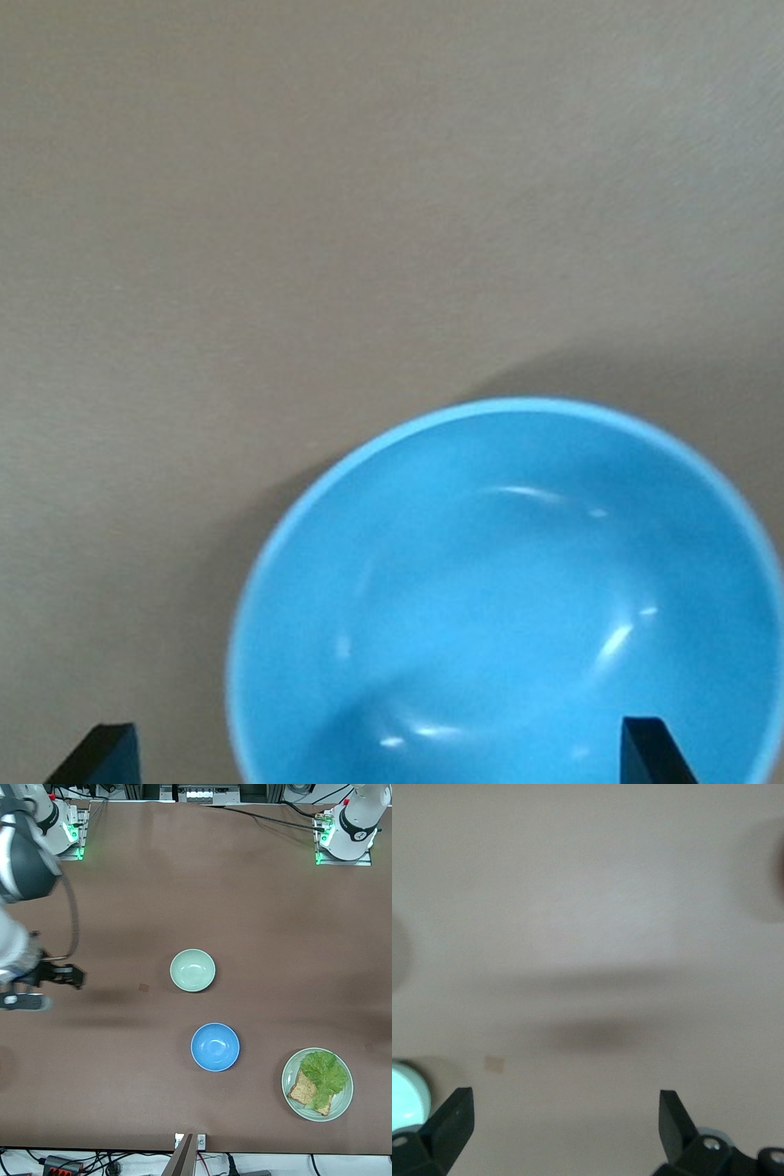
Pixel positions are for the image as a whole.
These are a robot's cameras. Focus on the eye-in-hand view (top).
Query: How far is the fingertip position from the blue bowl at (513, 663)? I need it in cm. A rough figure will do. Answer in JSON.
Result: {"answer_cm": 8}
